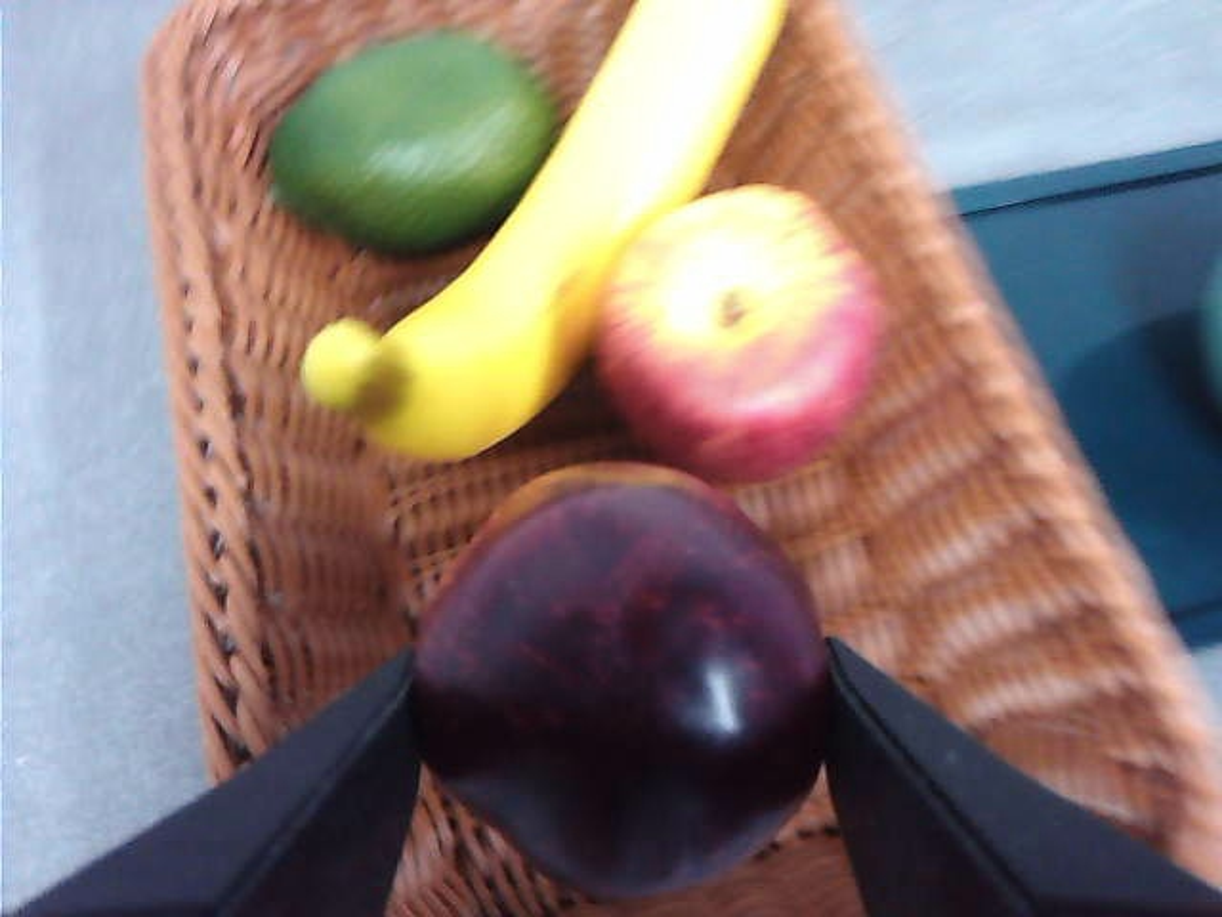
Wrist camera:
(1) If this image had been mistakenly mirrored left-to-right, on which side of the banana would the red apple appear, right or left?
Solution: left
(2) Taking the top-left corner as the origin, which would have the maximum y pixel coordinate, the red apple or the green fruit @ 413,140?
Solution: the red apple
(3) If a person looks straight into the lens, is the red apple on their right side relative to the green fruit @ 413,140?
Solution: no
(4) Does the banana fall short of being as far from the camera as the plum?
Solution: no
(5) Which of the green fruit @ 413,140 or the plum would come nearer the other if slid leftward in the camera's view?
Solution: the plum
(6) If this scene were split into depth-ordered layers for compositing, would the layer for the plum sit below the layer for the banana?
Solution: no
